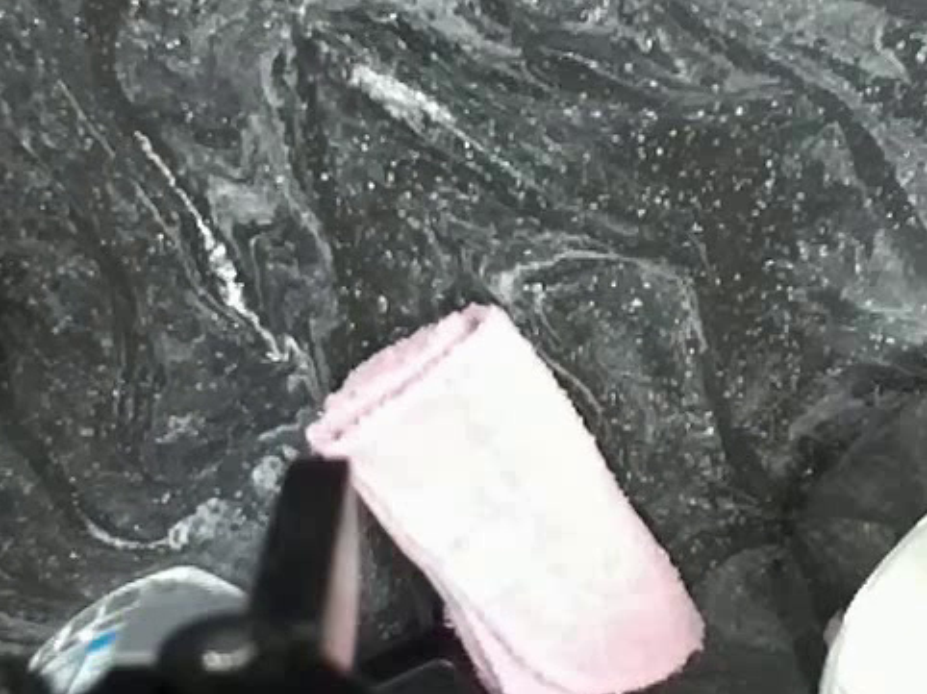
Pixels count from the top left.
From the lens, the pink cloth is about 47.4 centimetres away.
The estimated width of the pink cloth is 7.2 centimetres.
